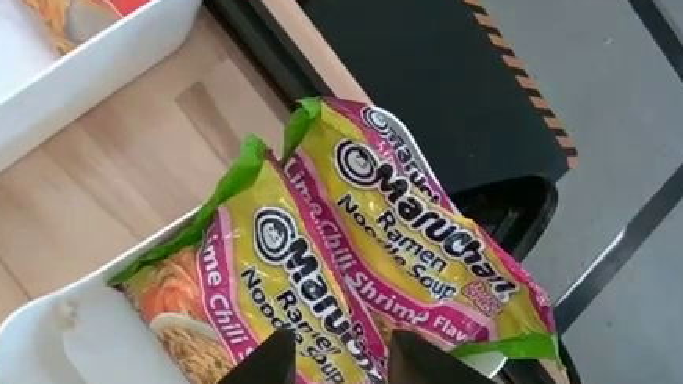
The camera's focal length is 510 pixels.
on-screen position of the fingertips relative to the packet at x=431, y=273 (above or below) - below
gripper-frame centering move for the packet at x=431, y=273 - right: 4.8 centimetres, down: 2.1 centimetres
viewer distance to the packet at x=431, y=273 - 21.4 centimetres
